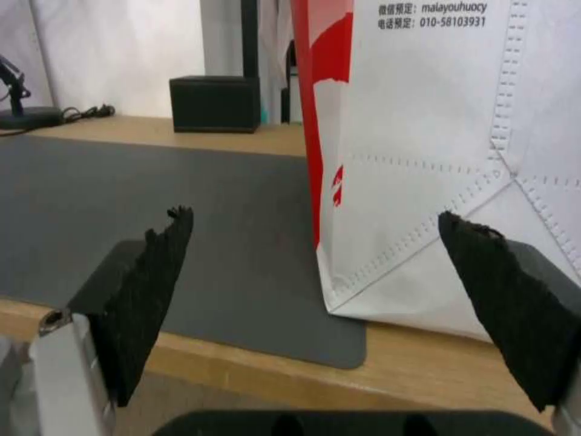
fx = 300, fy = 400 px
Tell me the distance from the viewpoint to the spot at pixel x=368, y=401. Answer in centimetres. 19.9 centimetres
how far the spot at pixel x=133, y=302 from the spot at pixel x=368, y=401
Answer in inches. 6.7 inches
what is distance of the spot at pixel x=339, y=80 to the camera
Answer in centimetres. 19.8 centimetres
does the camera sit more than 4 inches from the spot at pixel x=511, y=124 Yes
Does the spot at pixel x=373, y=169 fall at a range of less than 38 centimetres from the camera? Yes
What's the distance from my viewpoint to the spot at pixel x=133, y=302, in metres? 0.082 metres
